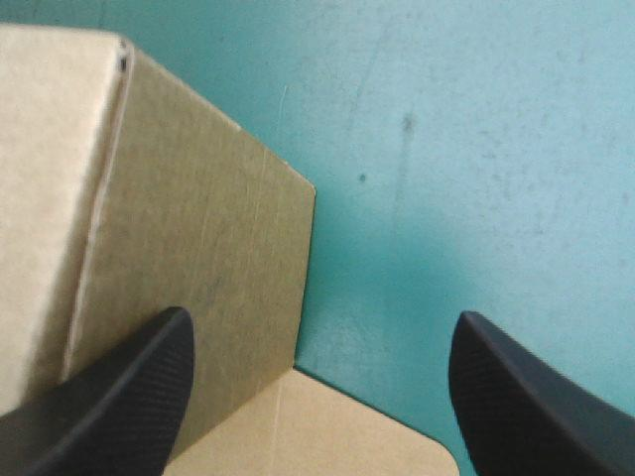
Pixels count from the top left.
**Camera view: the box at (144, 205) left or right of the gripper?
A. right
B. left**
B.

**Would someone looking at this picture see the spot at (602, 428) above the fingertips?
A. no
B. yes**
A.

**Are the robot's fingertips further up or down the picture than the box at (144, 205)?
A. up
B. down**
B.

